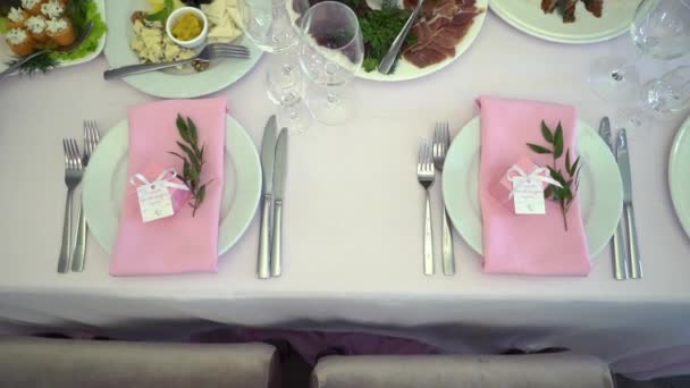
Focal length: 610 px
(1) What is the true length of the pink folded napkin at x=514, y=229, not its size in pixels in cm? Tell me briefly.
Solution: Along its longest axis, the pink folded napkin at x=514, y=229 measures 23.9 cm.
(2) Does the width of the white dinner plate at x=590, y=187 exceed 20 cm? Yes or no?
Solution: Yes
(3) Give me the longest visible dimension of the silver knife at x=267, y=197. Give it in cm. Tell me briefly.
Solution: The actual length of the silver knife at x=267, y=197 is close to 22.9 cm.
